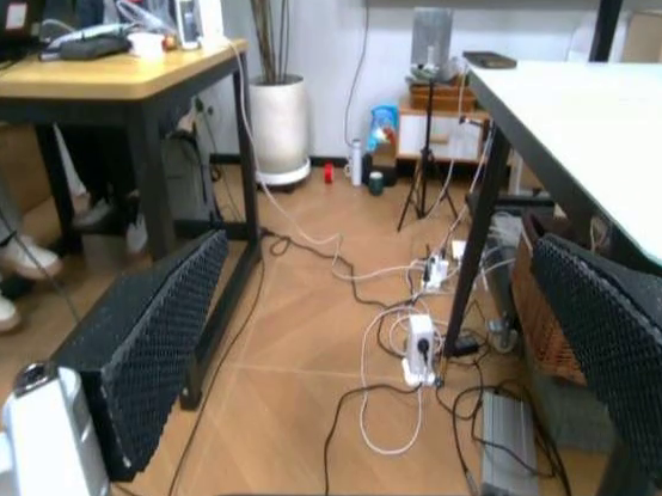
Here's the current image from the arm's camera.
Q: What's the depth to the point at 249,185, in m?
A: ~1.648 m
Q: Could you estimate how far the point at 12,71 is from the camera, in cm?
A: ~98.5 cm
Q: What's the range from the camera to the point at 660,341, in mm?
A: ~75 mm
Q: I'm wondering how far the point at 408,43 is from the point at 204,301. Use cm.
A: ~247.6 cm
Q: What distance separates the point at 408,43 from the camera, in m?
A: ~2.350 m
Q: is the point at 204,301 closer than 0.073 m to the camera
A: No
